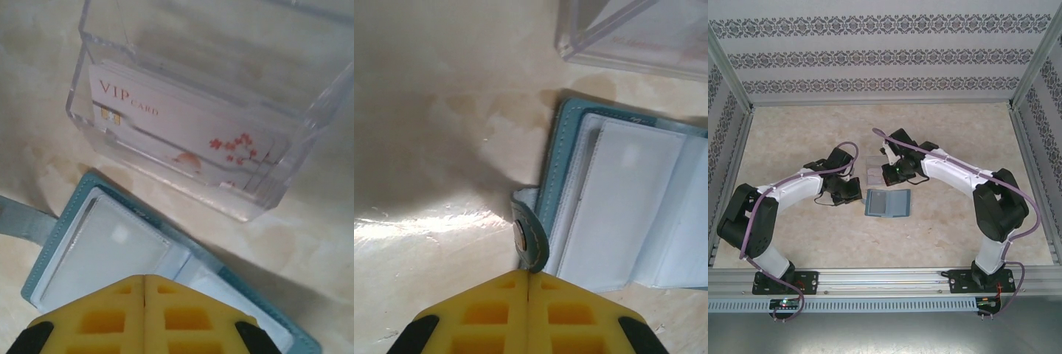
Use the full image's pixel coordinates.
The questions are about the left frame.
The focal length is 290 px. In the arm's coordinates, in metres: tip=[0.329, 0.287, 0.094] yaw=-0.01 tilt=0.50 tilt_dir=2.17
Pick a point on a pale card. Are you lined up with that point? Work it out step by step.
Pale card: pixel (188, 137)
Spot straight below the gripper: (185, 233)
Error right in the image ≈ 0.007 m
Error up in the image ≈ 0.053 m
Image right, in the arm's axes = (cos(yaw), sin(yaw)) = (cos(-0.01), sin(-0.01)) = (1.000, -0.010)
Image up, in the arm's axes = (-sin(yaw), cos(yaw)) = (0.010, 1.000)
Move = error right × image right + error up × image up = 0.007 × (1.000, -0.010) + 0.053 × (0.010, 1.000) = (0.008, 0.053) m
Target = tip + move = (0.329, 0.287) + (0.008, 0.053) = (0.337, 0.340) m
Length of the move = √(0.008² + 0.053²) = 0.054 m
Lined up (within 0.02 m)? 0.054 ≥ 0.02, so no
